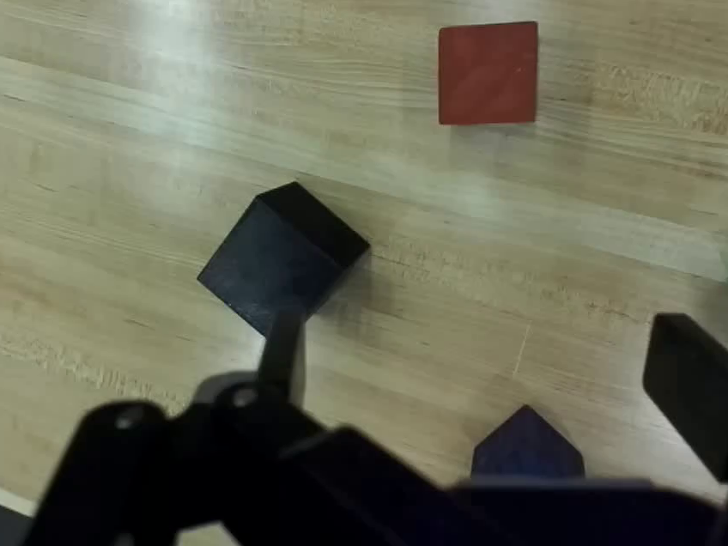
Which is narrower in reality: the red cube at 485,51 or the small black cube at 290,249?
red cube

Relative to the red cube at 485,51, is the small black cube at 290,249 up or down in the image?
down

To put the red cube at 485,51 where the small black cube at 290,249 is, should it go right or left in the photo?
left

